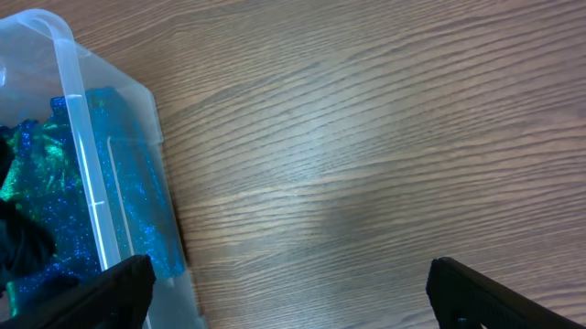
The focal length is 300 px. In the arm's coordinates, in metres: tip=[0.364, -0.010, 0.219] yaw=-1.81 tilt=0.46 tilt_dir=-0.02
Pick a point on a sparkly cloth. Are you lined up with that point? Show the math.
Sparkly cloth: pixel (43, 184)
Going straight down, the gripper lands at: (314, 199)
Error right in the picture ≈ -0.270 m
Error up in the picture ≈ 0.017 m
Picture right, in the arm's axes = (cos(yaw), sin(yaw)) = (cos(-1.81), sin(-1.81)) = (-0.237, -0.972)
Picture up, in the arm's axes = (-sin(yaw), cos(yaw)) = (0.972, -0.237)
Move = error right × picture right + error up × picture up = -0.270 × (-0.237, -0.972) + 0.017 × (0.972, -0.237) = (0.081, 0.258) m
Target = tip + move = (0.364, -0.010) + (0.081, 0.258) = (0.445, 0.248) m
Length of the move = √(0.081² + 0.258²) = 0.270 m
Lined up (within 0.02 m)? 0.270 ≥ 0.02, so no
